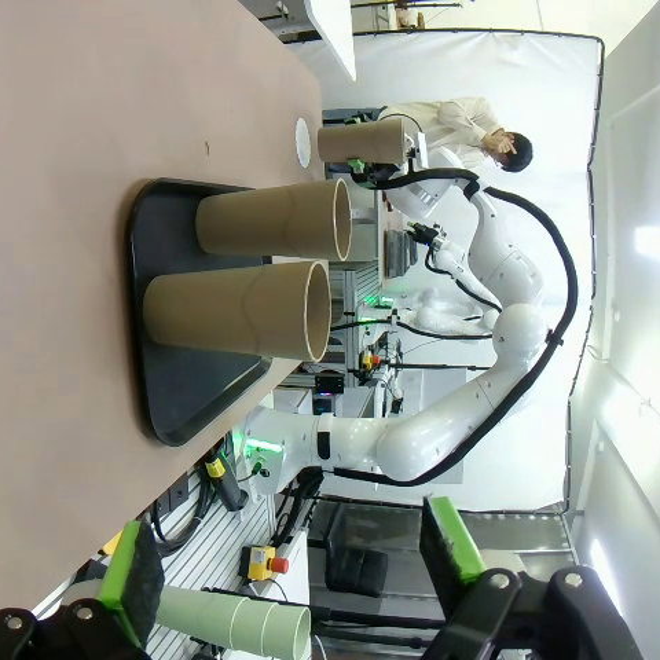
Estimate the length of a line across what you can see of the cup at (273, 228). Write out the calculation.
True size ≈ 6.7 cm
Opposite edges: (273, 189), (273, 253)
Size in pixels = 253 - 189 = 64 px
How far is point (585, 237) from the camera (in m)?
2.970
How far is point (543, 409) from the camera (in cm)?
324.3
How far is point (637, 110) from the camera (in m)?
2.651
